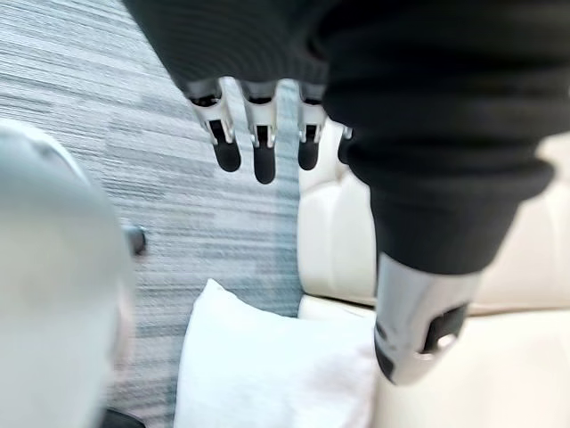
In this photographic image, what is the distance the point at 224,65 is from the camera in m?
0.07

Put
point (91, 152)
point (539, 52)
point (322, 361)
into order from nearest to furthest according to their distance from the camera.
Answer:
point (539, 52)
point (322, 361)
point (91, 152)

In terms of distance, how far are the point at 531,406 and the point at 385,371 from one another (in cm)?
36.9

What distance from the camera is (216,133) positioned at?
0.15m

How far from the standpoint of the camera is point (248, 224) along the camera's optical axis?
2.033 feet

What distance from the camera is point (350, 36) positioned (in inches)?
2.05

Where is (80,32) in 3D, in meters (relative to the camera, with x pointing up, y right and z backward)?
(0.382, -0.428, -0.543)

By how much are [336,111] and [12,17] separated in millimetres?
780

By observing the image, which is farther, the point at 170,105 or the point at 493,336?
the point at 170,105

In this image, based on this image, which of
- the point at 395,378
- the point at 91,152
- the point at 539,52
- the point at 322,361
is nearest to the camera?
the point at 539,52

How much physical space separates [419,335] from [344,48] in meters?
0.08

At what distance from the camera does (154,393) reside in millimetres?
492

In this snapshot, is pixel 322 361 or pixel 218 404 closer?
pixel 322 361

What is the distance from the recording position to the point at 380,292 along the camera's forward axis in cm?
8.5

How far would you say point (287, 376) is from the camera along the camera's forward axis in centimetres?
30.3

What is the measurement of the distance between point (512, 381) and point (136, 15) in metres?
0.45

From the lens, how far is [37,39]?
509 mm

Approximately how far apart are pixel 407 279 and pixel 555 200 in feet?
1.67

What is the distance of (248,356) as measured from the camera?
35.4 cm

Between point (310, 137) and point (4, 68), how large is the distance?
2.155 ft

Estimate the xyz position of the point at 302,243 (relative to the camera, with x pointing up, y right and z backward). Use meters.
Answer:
(-0.048, 0.022, -0.576)

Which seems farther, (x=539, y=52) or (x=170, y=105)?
(x=170, y=105)

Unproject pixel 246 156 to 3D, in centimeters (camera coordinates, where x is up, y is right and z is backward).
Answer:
(15.5, -11.0, -64.5)
